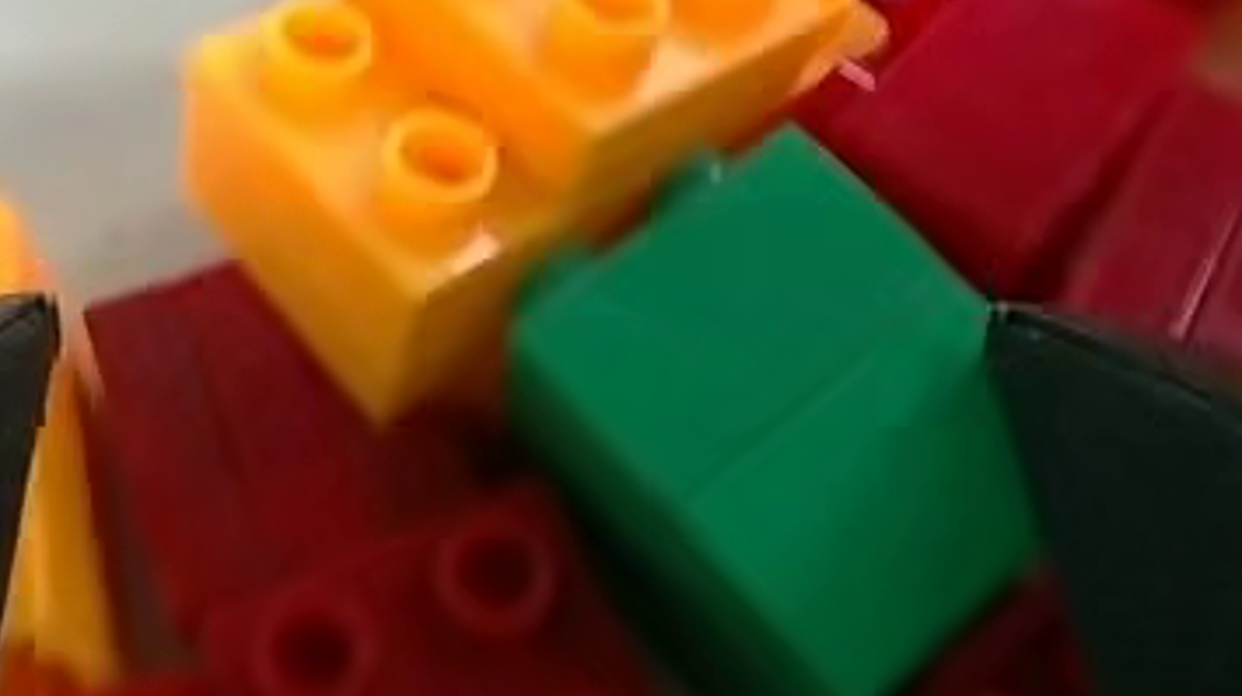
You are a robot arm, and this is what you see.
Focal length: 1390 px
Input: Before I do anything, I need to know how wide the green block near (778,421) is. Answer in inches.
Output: 1.4
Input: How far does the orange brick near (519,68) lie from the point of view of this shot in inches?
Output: 4.4
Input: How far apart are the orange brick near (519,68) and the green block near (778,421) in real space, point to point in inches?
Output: 1.3
